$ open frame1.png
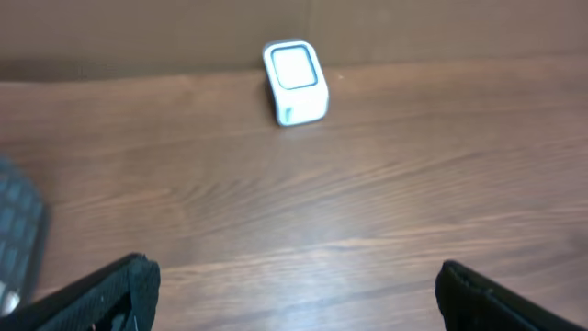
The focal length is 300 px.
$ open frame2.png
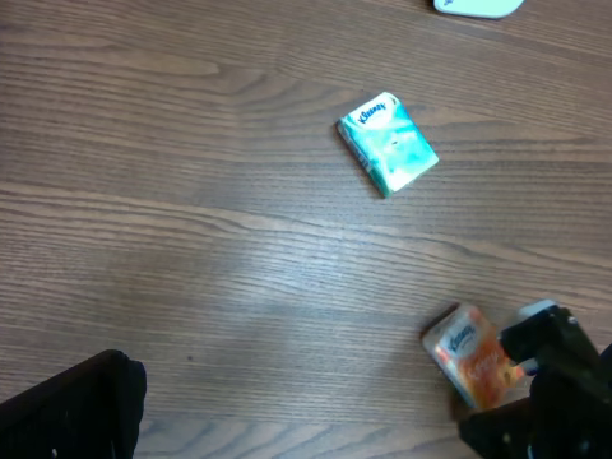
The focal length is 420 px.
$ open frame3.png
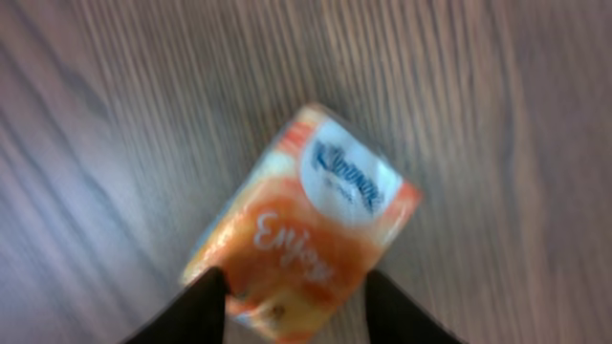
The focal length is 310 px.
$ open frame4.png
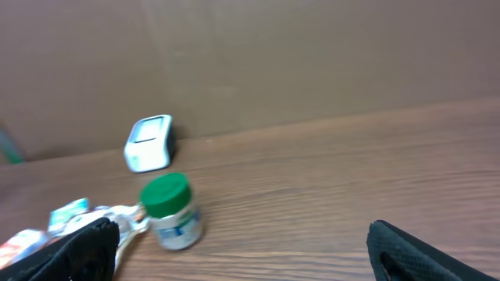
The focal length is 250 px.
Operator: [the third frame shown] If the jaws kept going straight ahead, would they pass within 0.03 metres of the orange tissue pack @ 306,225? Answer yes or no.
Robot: yes
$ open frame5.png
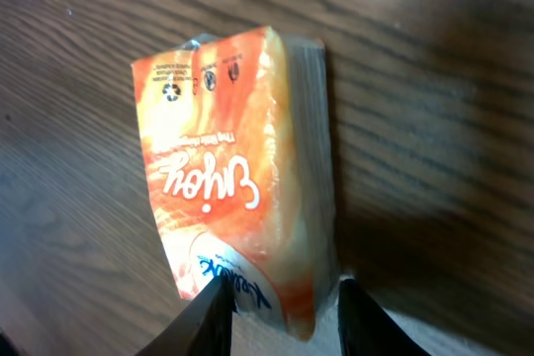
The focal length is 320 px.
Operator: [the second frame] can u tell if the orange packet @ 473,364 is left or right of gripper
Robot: right
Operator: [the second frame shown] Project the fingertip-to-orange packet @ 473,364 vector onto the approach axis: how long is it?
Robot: roughly 0.18 metres
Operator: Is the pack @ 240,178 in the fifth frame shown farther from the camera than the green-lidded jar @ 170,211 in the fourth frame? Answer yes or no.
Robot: no
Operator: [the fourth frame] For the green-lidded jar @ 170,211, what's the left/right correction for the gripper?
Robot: left 0.10 metres
